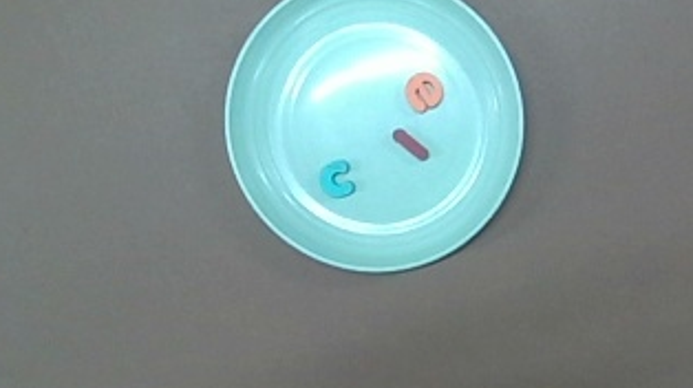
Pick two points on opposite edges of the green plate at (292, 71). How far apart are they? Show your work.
Real size ≈ 19.8 cm
Opposite edges: (226, 122), (524, 122)
Apparent size = 524 − 226 = 298 px
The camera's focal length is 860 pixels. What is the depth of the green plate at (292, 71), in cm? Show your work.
Depth = focal length × real size / apparent size = 860 × 19.8 / 298 = 57.1 cm
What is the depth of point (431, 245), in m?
0.58
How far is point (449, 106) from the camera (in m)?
0.58
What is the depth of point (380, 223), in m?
0.59
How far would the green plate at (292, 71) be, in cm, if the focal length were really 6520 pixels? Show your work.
Depth = focal length × real size / apparent size = 6520 × 19.8 / 298 = 433.2 cm
